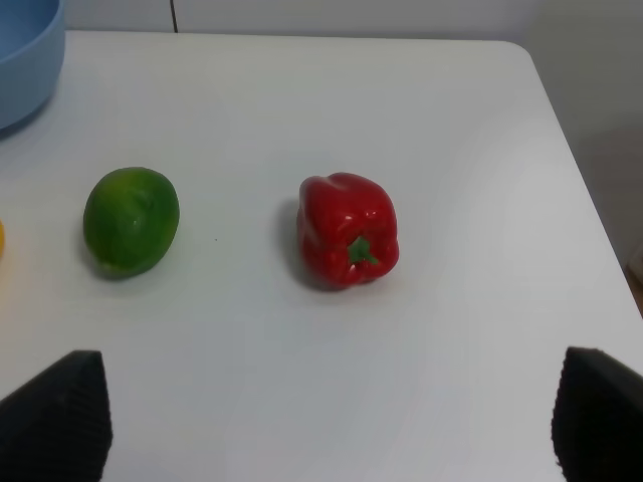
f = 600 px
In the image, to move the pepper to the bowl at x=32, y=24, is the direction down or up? up
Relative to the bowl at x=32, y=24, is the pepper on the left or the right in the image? right
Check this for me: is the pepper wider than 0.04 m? yes
